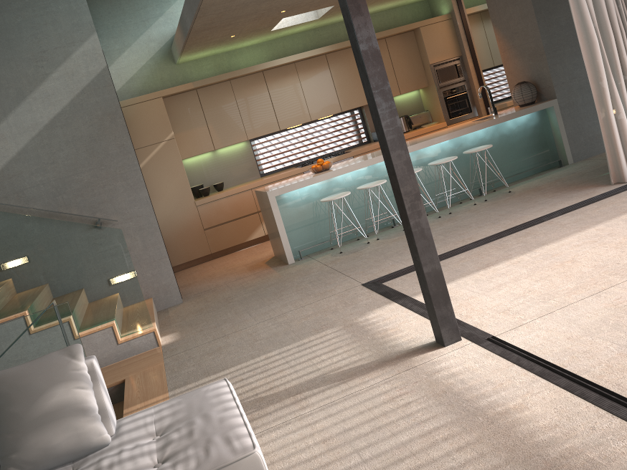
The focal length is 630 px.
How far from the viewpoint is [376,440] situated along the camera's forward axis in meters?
3.18

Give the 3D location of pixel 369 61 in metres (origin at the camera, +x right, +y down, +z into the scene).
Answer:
(0.33, -1.02, 3.68)

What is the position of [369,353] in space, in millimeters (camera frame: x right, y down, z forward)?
(364, 772, 4251)

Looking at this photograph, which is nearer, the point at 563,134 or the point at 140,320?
the point at 140,320

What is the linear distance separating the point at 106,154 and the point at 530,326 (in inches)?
191

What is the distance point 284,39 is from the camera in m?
9.92

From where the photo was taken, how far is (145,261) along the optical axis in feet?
23.3

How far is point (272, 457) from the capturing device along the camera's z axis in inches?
131

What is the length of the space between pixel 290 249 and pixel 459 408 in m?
4.47

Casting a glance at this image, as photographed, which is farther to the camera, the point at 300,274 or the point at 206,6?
the point at 300,274

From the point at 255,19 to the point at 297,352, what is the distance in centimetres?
466

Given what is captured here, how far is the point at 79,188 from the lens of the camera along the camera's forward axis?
22.4ft

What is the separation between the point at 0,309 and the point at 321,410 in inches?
131

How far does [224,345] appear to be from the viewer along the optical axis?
531cm

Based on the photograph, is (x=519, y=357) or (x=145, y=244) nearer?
(x=519, y=357)

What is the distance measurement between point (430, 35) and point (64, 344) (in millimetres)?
8041

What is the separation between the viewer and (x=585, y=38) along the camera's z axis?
640 centimetres

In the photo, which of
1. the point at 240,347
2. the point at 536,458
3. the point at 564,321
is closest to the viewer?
the point at 536,458

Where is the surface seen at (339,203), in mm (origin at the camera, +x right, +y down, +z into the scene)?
(323, -387, 7824)

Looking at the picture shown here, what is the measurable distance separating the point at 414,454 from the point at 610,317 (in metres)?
1.58

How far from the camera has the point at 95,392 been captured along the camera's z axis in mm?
3192

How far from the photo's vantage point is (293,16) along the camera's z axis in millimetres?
8981

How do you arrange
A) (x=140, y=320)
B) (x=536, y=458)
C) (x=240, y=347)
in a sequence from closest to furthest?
(x=536, y=458), (x=240, y=347), (x=140, y=320)
